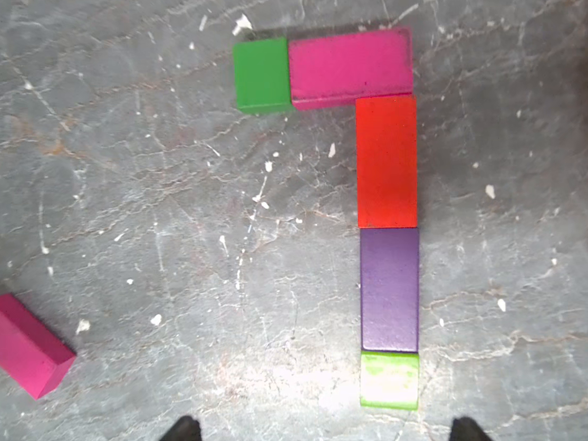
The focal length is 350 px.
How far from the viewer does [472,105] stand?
0.570ft

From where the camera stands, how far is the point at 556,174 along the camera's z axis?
16.6 centimetres

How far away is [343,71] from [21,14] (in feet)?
0.649

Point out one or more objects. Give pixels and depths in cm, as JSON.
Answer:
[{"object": "magenta rectangle", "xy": [349, 67], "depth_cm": 17.4}, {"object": "green square", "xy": [261, 74], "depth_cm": 18.4}]

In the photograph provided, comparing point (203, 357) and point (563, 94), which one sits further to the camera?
point (203, 357)

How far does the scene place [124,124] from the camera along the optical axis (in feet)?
0.729

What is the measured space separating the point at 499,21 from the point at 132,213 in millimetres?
224

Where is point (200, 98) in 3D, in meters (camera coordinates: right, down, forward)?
(-0.051, -0.064, 0.210)

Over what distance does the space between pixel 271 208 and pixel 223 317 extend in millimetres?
68

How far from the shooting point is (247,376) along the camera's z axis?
21.6 centimetres

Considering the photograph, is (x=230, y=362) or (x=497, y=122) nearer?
(x=497, y=122)

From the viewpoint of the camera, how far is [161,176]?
219mm

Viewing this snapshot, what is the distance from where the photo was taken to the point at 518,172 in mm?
170

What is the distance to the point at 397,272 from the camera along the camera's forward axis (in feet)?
0.573

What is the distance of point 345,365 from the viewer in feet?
0.658

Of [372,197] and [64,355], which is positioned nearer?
[372,197]

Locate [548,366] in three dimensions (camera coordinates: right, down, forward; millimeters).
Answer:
(136, 73, 173)

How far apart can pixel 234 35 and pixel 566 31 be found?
0.169 meters
